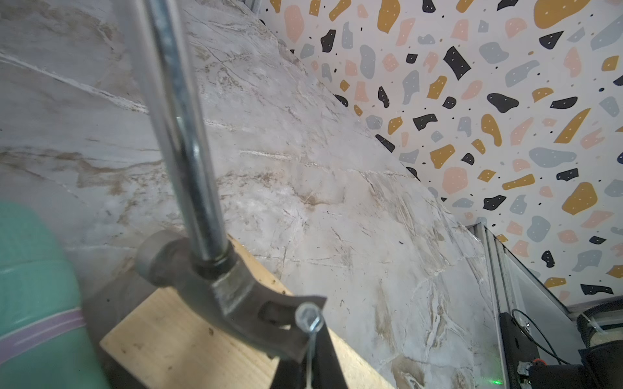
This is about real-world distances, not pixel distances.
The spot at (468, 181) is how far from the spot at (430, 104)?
0.18 m

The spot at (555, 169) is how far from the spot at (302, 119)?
0.47 m

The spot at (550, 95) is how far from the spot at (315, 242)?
0.46 m

